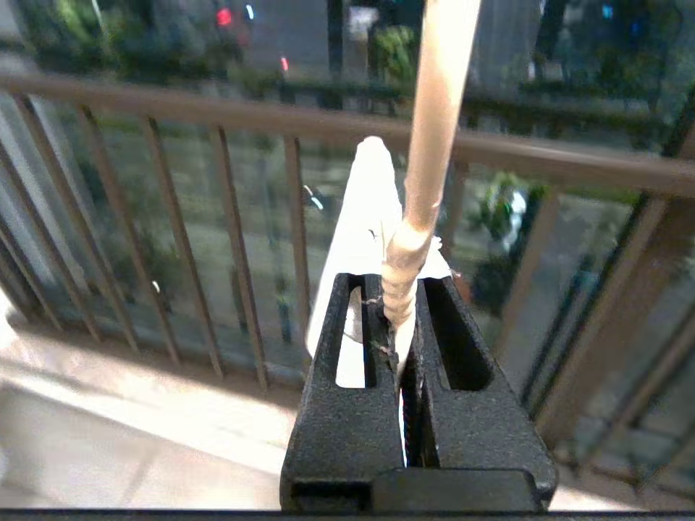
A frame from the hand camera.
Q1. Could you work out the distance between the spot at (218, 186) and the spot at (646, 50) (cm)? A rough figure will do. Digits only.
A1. 66

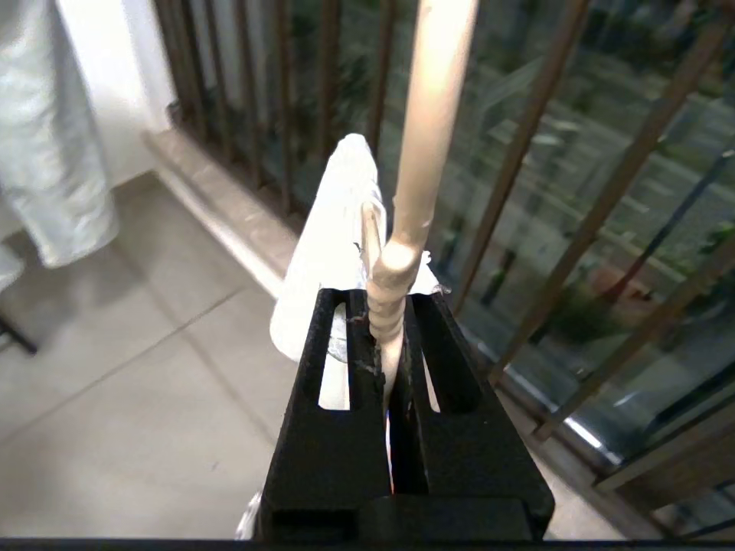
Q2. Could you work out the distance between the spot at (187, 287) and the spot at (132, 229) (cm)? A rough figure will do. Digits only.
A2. 34

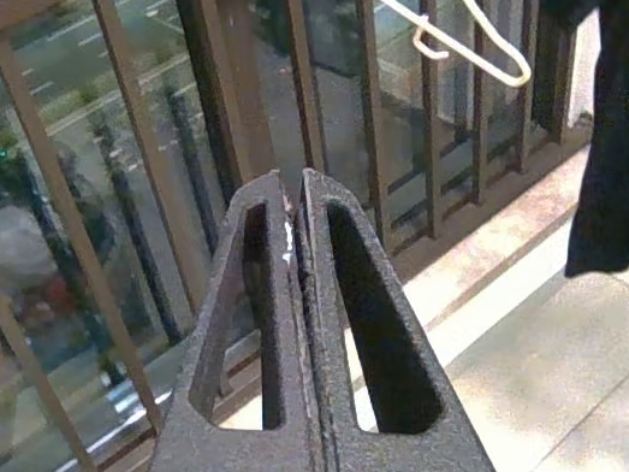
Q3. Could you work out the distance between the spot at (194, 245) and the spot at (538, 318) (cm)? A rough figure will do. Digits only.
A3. 83

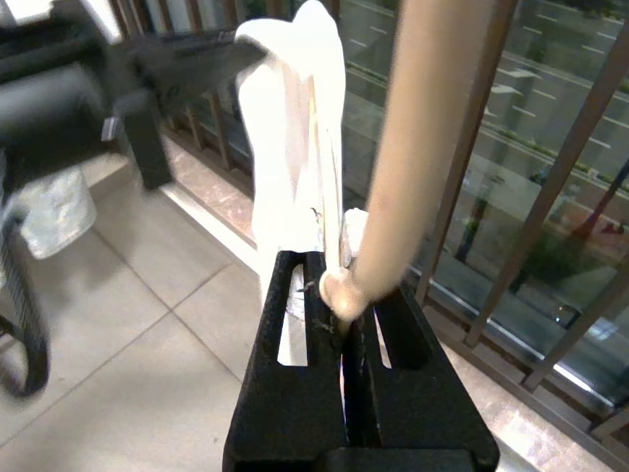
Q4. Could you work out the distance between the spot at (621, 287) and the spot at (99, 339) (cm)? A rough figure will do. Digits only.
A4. 135

